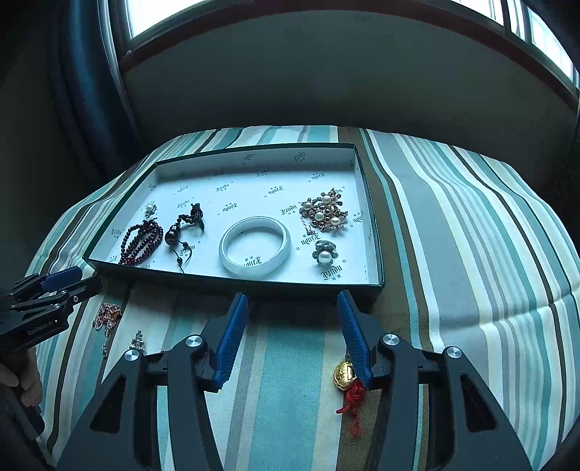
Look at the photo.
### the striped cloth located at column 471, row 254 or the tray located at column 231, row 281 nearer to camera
the tray

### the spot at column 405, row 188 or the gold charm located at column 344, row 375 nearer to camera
the gold charm located at column 344, row 375

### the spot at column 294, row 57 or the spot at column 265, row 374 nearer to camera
the spot at column 265, row 374

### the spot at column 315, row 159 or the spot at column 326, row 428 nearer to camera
the spot at column 326, row 428

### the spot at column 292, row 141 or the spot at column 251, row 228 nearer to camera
the spot at column 251, row 228

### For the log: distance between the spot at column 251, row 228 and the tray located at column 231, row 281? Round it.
0.09 metres

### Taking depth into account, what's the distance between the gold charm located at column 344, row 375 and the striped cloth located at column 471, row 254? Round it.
0.18 metres

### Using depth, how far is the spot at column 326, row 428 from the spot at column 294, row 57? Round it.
0.79 metres

